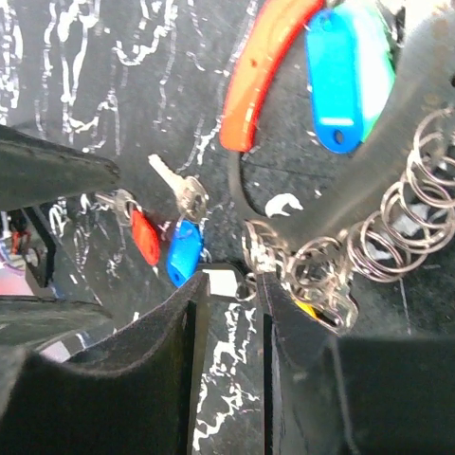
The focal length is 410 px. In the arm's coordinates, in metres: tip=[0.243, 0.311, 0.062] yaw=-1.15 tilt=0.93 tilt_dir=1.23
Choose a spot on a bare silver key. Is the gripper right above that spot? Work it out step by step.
Bare silver key: pixel (191, 194)
Where the gripper would land: (305, 250)
Offset right in the image ≈ -0.077 m
Offset up in the image ≈ 0.015 m
Image right, in the arm's axes = (cos(yaw), sin(yaw)) = (cos(-1.15), sin(-1.15)) = (0.408, -0.913)
Image up, in the arm's axes = (-sin(yaw), cos(yaw)) = (0.913, 0.408)
Move = offset right × image right + offset up × image up = -0.077 × (0.408, -0.913) + 0.015 × (0.913, 0.408) = (-0.018, 0.076) m
New position = tip + move = (0.243, 0.311) + (-0.018, 0.076) = (0.225, 0.387) m
Distance to move = √((-0.018)² + 0.076²) = 0.078 m
Lined up (within 0.02 m)? 0.078 ≥ 0.02, so no
